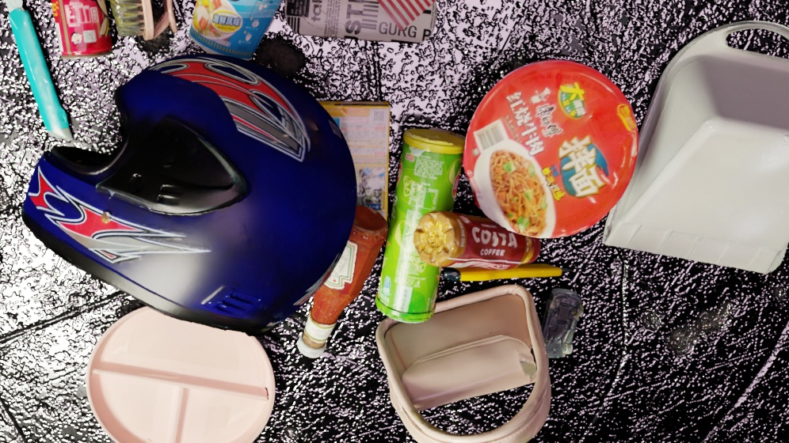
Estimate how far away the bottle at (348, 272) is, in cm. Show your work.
Edge pixels: (377, 211), (306, 357)
Real size parallel to the image plane ≈ 18.6 cm
Size in the image = √((377 - 306)² + (357 - 211)²) = 162 px
Focal length ≈ 730 px
Distance = focal length · real size / size in the image = 730 · 18.6 / 162 = 83.8 cm
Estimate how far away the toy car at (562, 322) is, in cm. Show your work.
Edge pixels: (568, 289), (551, 358)
Real size parallel to the image plane ≈ 8.7 cm
Size in the image = √((568 - 551)² + (358 - 289)²) = 71 px
Distance = focal length · real size / size in the image = 730 · 8.7 / 71 = 89.5 cm
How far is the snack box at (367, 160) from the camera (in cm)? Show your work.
Edge pixels: (385, 102), (384, 217)
Real size parallel to the image plane ≈ 13.0 cm
Size in the image = √((385 - 384)² + (217 - 102)²) = 115 px
Distance = focal length · real size / size in the image = 730 · 13.0 / 115 = 82.5 cm
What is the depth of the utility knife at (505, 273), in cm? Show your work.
Edge pixels: (441, 276), (569, 269)
Real size parallel to the image plane ≈ 15.0 cm
Size in the image = √((569 - 441)² + (276 - 269)²) = 128 px
Distance = focal length · real size / size in the image = 730 · 15.0 / 128 = 85.5 cm
